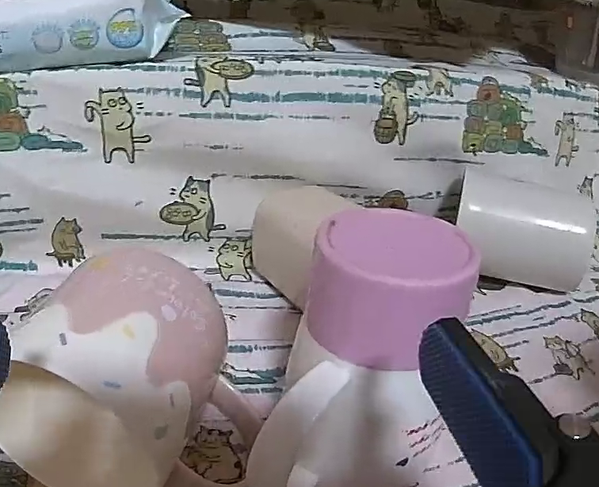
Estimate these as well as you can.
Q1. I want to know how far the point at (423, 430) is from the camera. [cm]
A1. 18.0 centimeters

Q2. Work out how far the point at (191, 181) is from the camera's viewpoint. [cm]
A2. 32.2 centimeters

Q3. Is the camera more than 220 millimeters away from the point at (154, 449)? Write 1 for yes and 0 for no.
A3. 0

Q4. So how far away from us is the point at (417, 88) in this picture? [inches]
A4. 13.4 inches

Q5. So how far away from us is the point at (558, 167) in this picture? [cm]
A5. 41.8 centimeters

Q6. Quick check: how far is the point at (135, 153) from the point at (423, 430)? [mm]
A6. 239 millimeters

